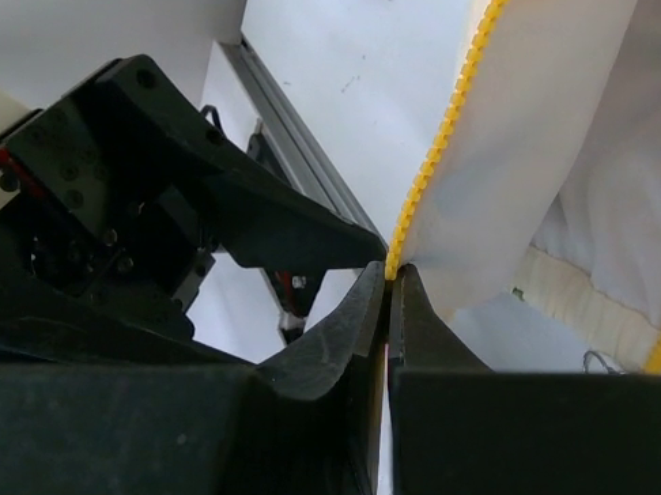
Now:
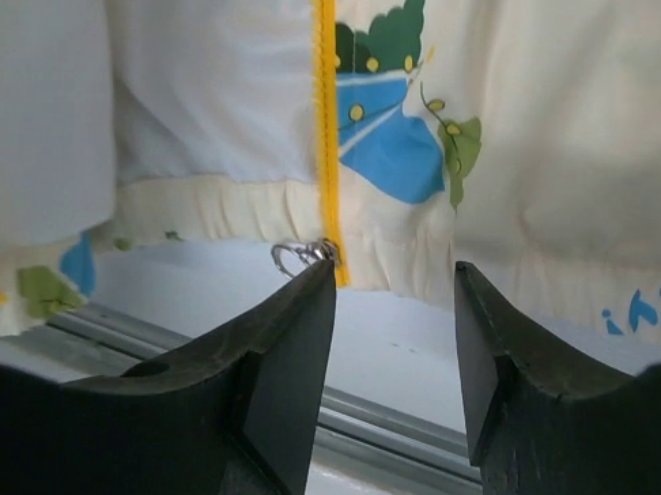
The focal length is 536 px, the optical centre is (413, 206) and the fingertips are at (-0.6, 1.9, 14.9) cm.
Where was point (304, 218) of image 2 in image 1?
[631, 348]
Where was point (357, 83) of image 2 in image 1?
out of view
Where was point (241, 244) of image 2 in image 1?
[565, 331]
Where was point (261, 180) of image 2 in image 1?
[614, 298]
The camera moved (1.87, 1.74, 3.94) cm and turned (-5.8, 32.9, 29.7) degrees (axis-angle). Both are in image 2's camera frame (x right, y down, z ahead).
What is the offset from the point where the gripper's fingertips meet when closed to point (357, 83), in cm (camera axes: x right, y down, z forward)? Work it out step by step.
Same point in image 1: out of view, so can't triangulate
Estimated depth ≈ 16.4 cm
Right of the camera = (x - centre x) · depth / focal length = (357 - 413) · 16.4 / 536 = -1.7 cm
Down from the camera = (y - centre y) · depth / focal length = (83 - 206) · 16.4 / 536 = -3.8 cm
Offset = (right, down, depth) - fingertips = (-1.7, -3.8, 16.4) - (-0.6, 1.9, 14.9) = (-1.1, -5.7, 1.5) cm
Would closing now pinch that exact spot? no
